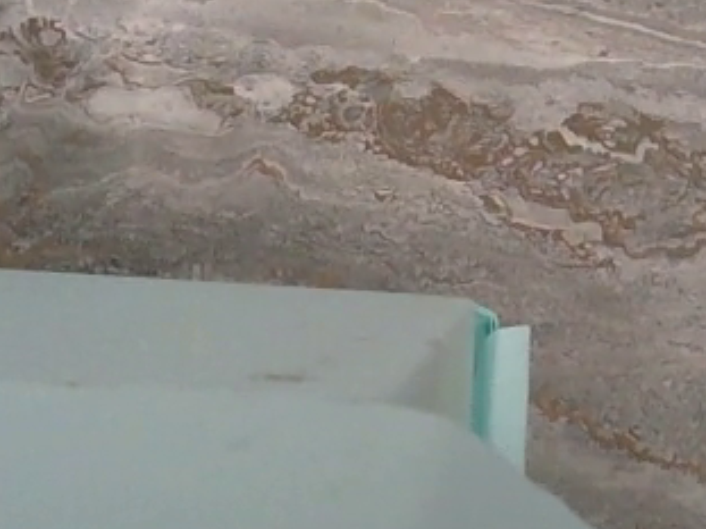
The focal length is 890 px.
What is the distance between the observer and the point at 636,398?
178 millimetres

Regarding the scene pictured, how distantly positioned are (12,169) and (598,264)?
0.150 meters

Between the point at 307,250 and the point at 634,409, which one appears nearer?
the point at 634,409

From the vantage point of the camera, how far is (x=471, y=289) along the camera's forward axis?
0.198 m

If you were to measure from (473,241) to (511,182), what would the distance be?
20 mm

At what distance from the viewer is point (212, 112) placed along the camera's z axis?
0.782 feet

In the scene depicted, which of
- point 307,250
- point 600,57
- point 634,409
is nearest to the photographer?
point 634,409

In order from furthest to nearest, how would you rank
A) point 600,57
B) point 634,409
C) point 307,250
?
point 600,57 → point 307,250 → point 634,409

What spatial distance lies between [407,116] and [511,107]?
0.089ft

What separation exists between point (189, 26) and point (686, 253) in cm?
15.2

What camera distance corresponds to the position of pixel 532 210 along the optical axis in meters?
0.208

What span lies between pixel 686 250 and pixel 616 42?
0.227ft

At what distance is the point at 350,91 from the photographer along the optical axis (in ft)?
0.776

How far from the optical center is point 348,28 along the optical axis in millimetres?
250

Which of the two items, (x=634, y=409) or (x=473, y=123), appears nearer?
(x=634, y=409)

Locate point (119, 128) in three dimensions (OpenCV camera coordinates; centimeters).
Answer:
(-6.1, -3.6, 23.9)

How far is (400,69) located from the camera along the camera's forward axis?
239 mm

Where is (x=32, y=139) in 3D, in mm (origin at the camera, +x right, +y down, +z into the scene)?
(-84, -33, 241)

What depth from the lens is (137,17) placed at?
0.264m

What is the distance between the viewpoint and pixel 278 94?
23.9 centimetres

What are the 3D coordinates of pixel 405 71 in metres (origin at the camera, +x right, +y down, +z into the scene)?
(0.014, -0.052, 0.238)

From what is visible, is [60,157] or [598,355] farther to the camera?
[60,157]

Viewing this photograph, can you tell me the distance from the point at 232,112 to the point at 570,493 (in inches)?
5.17
